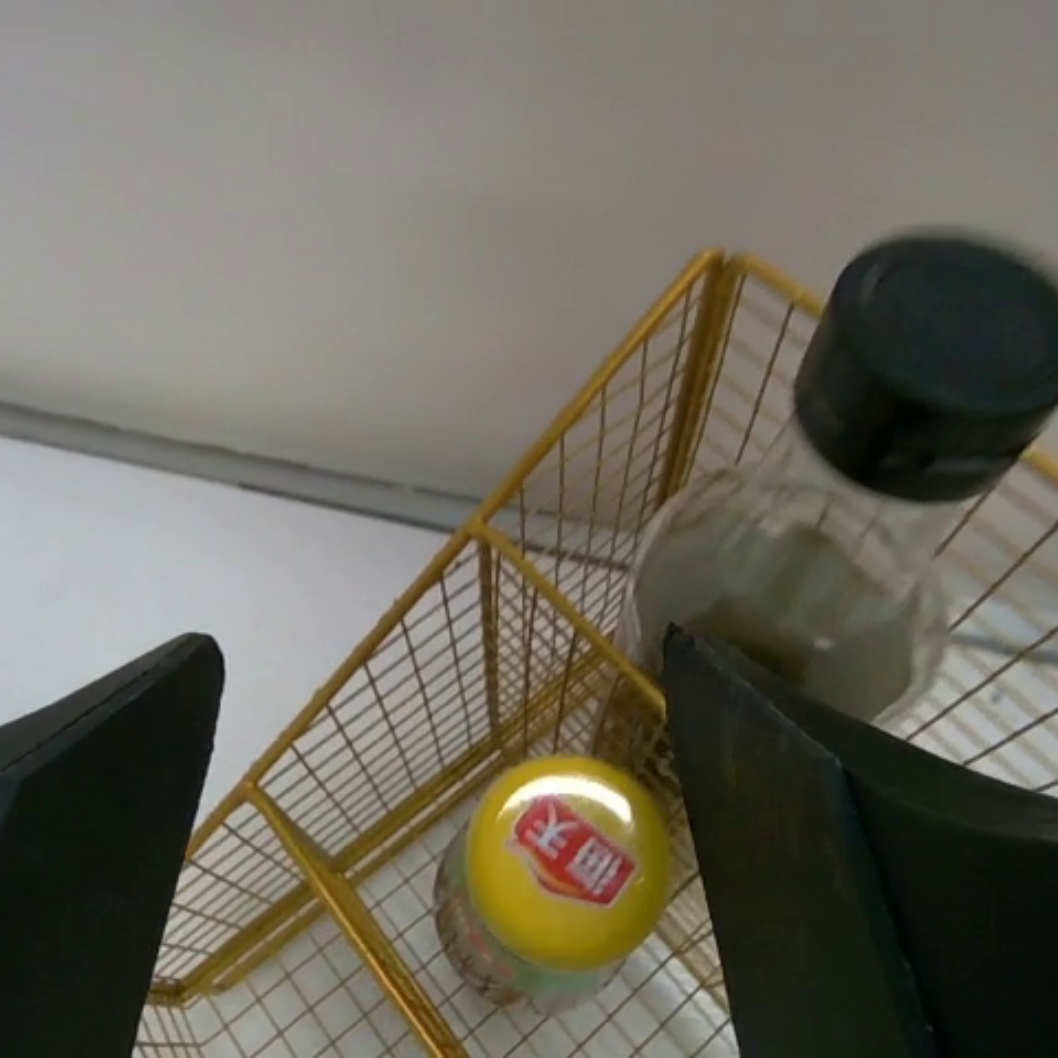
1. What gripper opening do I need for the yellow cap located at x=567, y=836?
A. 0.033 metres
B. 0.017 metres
A.
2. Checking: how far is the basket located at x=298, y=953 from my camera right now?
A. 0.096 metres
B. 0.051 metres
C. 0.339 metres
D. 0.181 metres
C.
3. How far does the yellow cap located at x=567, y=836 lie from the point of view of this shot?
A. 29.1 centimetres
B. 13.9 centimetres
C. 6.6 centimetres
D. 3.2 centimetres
B.
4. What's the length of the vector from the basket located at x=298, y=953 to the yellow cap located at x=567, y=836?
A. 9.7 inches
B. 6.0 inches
A.
